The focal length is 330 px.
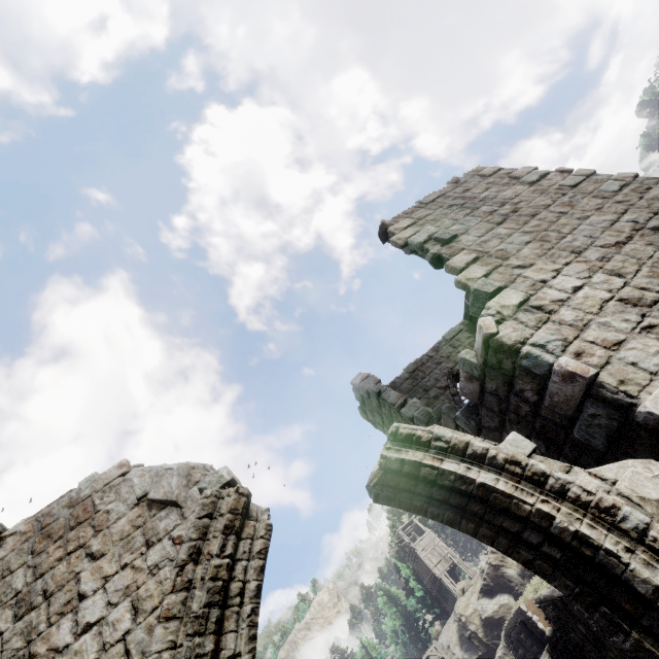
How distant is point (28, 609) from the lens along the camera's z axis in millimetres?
3322

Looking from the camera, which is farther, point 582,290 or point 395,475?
point 582,290

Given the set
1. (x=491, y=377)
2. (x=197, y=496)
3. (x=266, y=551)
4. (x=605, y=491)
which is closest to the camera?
(x=605, y=491)

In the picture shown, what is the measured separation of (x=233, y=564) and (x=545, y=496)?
3.03 metres

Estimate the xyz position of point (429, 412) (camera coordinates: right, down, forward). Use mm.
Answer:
(2360, 1949, 7746)

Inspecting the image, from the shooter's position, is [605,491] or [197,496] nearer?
[605,491]

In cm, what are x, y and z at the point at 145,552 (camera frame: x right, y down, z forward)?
(-194, 236, 348)

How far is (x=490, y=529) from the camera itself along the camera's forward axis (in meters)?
3.13

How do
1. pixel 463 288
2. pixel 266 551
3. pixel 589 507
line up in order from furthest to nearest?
1. pixel 463 288
2. pixel 266 551
3. pixel 589 507

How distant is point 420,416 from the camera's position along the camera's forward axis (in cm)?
771

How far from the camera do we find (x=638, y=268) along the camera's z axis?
194 inches

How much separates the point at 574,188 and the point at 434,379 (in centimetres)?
641

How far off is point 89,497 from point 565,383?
606cm

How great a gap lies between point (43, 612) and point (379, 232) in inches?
317

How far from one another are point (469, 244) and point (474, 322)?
686 cm

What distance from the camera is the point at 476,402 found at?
5613mm

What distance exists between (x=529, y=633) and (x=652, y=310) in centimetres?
2473

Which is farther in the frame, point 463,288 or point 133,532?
point 463,288

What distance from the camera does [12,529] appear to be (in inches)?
159

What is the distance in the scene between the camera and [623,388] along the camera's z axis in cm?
360

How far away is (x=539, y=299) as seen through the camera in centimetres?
492

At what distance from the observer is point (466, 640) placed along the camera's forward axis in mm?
27797

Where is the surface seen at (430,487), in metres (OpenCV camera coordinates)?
(1.05, 1.64, 3.42)
